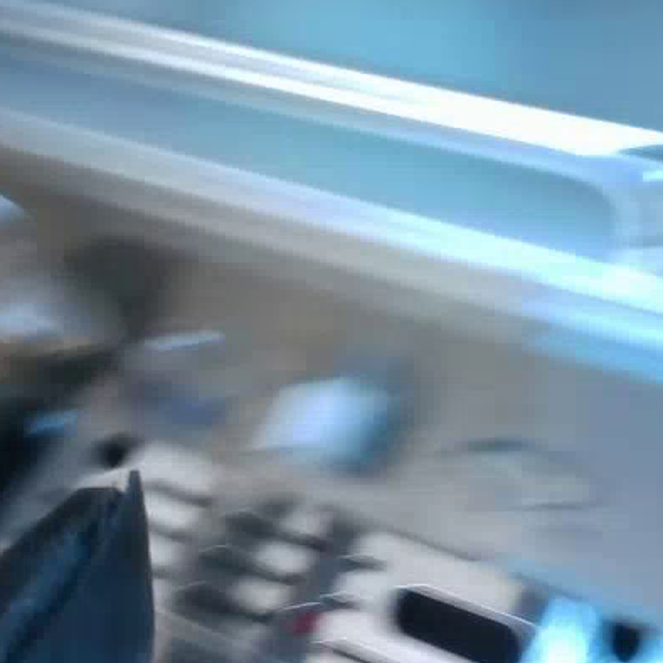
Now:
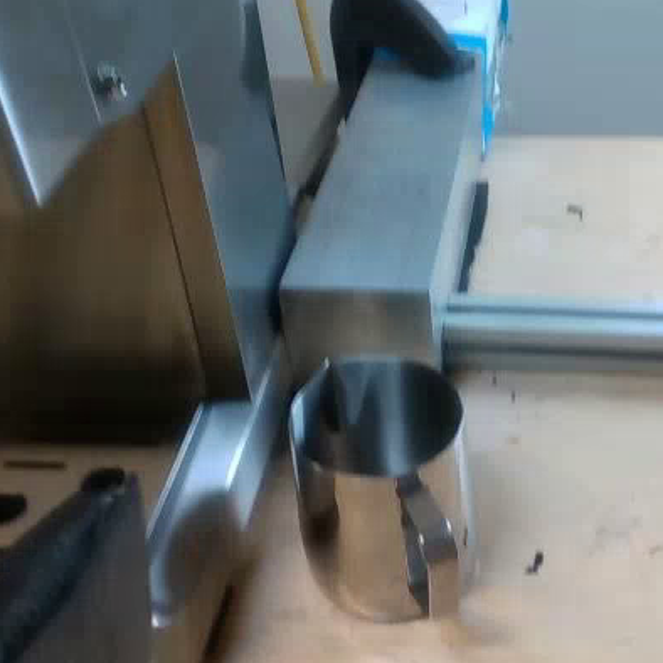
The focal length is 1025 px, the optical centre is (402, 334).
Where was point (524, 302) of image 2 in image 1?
out of view
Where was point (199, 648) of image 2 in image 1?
out of view
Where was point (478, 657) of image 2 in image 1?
out of view
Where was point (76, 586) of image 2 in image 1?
on the gripper
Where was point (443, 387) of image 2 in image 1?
out of view
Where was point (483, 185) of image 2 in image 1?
out of view
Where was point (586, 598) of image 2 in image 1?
out of view
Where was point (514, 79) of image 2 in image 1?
out of view
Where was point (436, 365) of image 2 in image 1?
out of view
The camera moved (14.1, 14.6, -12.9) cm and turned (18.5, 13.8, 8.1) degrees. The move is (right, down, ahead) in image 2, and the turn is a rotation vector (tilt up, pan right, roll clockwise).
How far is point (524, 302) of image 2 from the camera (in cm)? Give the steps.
Same point in image 1: out of view, so can't triangulate
Depth by eye ≈ 55.0 cm
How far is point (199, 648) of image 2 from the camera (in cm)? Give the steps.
Same point in image 1: out of view, so can't triangulate
Depth by eye ≈ 40.9 cm
